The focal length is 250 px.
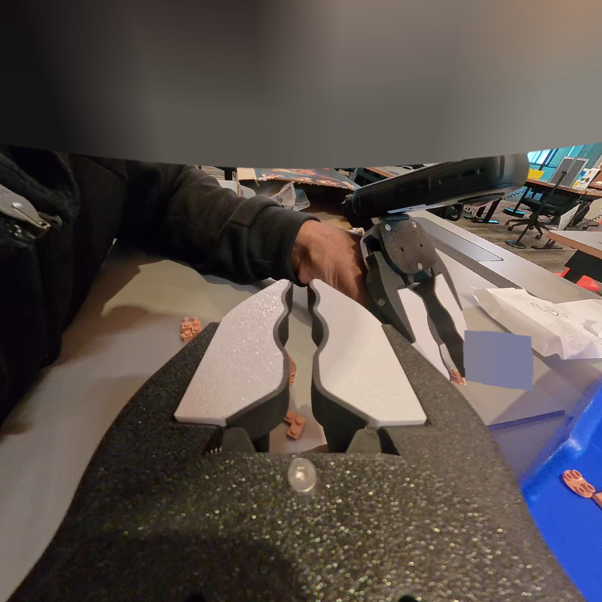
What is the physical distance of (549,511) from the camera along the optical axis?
156mm

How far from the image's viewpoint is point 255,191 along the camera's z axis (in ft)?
1.625

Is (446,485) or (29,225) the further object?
(29,225)

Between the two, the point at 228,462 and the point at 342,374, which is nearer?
the point at 228,462

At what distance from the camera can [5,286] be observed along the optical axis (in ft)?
0.452

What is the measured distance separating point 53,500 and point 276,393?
0.157 m

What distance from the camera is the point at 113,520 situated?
43mm

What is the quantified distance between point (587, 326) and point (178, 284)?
0.530 metres

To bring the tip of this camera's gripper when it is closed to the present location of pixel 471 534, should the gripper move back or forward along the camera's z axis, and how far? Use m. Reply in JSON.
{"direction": "back", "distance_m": 0.101}

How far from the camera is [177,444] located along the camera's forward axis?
0.189 feet

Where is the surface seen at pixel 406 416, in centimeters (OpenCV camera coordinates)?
(2.7, 3.0, 6.5)

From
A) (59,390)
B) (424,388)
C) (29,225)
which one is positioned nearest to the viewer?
(424,388)

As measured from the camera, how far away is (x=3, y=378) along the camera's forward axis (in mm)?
152

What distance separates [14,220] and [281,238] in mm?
184

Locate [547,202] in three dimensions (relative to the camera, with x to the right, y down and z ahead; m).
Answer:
(3.348, -1.336, 3.433)

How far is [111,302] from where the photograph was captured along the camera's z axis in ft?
0.848

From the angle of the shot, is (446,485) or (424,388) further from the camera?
(424,388)

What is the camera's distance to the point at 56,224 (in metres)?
0.163

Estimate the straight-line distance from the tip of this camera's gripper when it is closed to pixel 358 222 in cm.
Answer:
11.5

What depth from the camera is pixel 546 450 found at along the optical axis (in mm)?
190

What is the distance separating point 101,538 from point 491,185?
204mm

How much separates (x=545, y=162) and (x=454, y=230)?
5324 millimetres

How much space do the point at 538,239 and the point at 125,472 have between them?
5235 mm

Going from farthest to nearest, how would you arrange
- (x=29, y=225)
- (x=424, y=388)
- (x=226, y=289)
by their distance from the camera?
1. (x=226, y=289)
2. (x=29, y=225)
3. (x=424, y=388)

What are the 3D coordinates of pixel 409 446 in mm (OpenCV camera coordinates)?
(25, 34, 58)

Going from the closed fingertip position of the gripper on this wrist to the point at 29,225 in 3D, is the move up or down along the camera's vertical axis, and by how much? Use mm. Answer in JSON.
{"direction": "up", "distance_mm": 33}

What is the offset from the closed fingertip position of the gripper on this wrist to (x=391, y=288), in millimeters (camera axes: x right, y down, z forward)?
(66, 0, 41)
